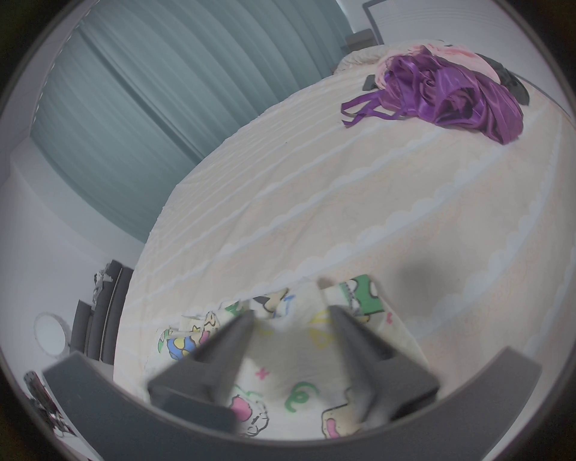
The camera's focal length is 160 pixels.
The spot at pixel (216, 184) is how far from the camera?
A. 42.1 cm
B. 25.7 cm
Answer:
A
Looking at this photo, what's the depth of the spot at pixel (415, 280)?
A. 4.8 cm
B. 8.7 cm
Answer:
B
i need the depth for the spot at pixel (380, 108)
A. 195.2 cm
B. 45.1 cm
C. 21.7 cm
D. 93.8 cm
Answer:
C
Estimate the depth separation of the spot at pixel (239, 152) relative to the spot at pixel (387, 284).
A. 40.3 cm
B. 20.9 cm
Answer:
A
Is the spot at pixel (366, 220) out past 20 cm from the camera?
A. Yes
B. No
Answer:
B
